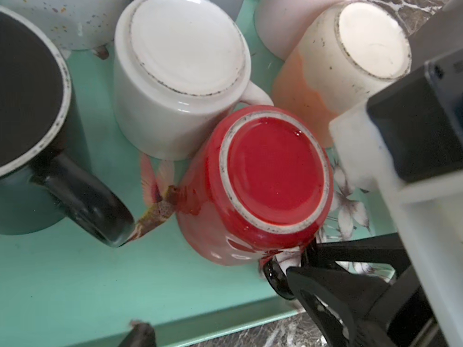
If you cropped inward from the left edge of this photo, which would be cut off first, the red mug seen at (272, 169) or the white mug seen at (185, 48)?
The white mug.
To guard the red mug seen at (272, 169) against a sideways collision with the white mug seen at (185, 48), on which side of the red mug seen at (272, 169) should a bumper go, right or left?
Left.
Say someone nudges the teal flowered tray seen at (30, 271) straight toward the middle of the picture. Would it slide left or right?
Right.
